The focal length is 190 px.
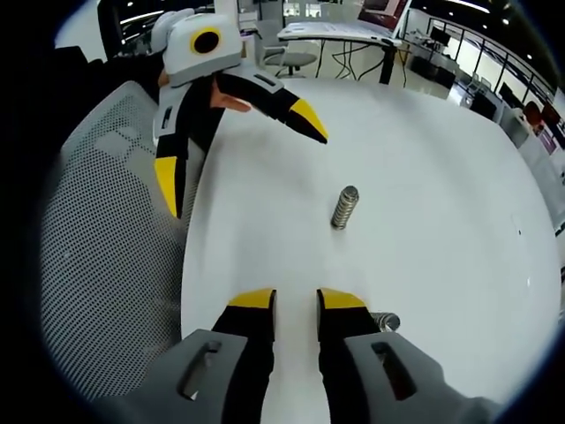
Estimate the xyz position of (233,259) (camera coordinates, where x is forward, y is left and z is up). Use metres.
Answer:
(0.176, 0.056, -0.050)

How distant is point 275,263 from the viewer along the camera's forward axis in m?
0.172

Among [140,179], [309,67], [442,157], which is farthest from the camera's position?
[309,67]

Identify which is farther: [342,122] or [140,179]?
[342,122]

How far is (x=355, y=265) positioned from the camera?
167 millimetres

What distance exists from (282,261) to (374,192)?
0.136 metres

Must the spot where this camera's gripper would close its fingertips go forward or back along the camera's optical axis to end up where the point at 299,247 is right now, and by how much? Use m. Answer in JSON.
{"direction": "forward", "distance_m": 0.054}

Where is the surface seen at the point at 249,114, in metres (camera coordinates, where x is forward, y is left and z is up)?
(0.309, 0.075, 0.175)

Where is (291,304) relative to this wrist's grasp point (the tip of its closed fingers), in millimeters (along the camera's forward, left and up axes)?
(26, 3, -23)

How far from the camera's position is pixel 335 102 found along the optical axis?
0.326m

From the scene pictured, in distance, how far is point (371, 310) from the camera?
0.143 metres

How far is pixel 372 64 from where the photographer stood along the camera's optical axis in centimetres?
218.2

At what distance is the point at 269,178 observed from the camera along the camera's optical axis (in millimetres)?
226

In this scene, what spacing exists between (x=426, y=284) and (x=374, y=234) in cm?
8.5

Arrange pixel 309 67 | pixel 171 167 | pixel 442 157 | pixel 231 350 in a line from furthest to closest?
pixel 309 67 > pixel 442 157 > pixel 171 167 > pixel 231 350

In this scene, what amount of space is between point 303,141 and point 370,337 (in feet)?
0.831

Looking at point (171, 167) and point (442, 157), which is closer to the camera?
point (171, 167)

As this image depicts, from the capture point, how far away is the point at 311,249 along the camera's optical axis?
178mm

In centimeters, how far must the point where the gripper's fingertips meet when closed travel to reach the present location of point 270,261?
5.4

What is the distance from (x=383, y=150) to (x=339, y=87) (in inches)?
9.48

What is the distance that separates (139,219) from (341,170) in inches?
10.07

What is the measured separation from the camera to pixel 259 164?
0.239 metres

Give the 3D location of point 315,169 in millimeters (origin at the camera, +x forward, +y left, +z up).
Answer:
(231, -32, 50)

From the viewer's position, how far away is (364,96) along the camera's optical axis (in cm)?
34.6

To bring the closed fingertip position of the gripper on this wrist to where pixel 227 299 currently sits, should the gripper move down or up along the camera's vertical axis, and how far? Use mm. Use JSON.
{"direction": "down", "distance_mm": 24}

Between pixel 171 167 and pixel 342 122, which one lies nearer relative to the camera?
pixel 171 167

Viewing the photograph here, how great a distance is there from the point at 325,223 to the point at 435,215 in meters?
0.152
